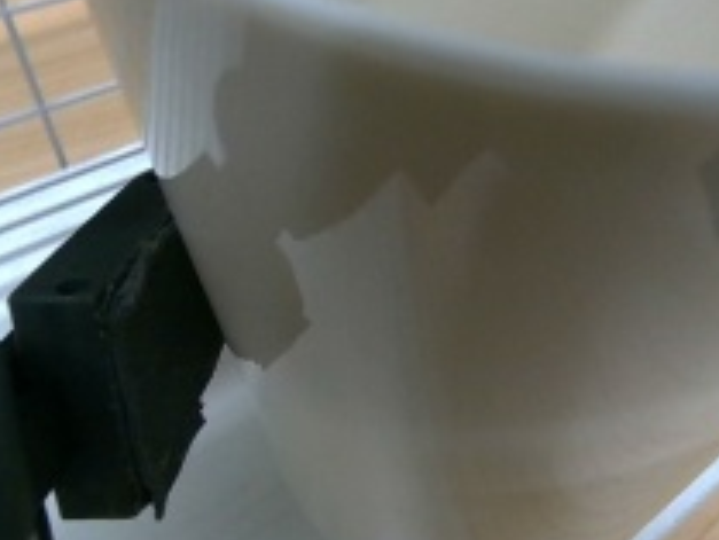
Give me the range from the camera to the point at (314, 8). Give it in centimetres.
Depth: 3.7 cm.
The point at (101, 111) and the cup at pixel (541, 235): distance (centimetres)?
Close to 21.1 cm.
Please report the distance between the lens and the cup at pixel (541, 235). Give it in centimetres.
4.3 cm or so.
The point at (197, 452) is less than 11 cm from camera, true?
no
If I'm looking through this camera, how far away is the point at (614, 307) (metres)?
I'd say 0.048 m.
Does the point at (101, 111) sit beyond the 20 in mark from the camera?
no
